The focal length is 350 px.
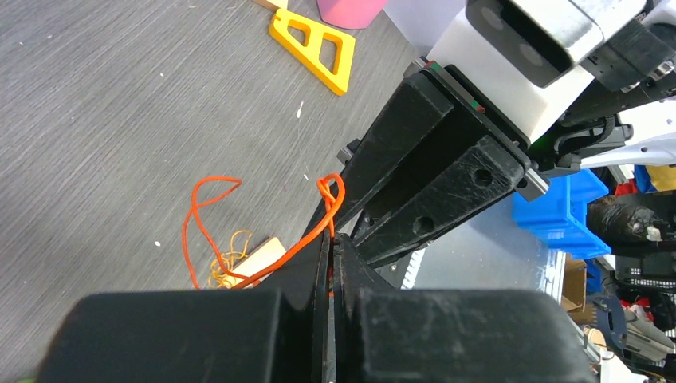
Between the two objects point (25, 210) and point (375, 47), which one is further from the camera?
point (375, 47)

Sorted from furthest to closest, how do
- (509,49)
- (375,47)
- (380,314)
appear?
(375,47) → (509,49) → (380,314)

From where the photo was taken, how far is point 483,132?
139 millimetres

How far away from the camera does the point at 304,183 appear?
1.436ft

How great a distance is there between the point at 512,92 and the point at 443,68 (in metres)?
0.031

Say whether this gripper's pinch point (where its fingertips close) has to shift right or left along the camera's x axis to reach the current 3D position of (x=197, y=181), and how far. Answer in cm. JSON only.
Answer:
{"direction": "left", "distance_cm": 14.4}

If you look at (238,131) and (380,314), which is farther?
(238,131)

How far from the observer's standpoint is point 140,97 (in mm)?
339

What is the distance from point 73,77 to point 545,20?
37.0 centimetres

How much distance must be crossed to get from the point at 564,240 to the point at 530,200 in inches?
29.36

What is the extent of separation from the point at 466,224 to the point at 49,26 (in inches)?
24.71

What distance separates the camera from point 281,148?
42.6 centimetres

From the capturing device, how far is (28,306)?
26.6 centimetres

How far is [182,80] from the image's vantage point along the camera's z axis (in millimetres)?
367

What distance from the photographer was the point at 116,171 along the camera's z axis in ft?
1.039

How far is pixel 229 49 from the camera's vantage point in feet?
1.334

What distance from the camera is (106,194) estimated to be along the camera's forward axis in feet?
1.014

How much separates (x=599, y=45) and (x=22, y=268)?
37.9cm

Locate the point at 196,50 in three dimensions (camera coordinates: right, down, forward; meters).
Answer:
(-0.158, -0.158, 0.382)

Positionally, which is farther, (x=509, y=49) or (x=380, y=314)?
(x=509, y=49)

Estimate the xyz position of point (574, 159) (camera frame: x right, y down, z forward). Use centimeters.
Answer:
(17.1, -2.4, 24.7)

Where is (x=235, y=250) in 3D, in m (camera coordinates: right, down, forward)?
(-0.110, 0.062, 0.370)

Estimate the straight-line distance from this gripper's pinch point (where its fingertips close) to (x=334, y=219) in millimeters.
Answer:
14

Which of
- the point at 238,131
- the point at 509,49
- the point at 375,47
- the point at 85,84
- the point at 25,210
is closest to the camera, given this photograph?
the point at 509,49

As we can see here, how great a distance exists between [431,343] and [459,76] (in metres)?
0.138

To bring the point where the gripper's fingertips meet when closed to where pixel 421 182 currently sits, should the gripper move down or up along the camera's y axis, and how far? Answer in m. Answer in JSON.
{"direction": "up", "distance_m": 0.023}

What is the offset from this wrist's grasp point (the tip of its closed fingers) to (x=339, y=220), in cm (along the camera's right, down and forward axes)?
(0.4, -0.5, 1.3)
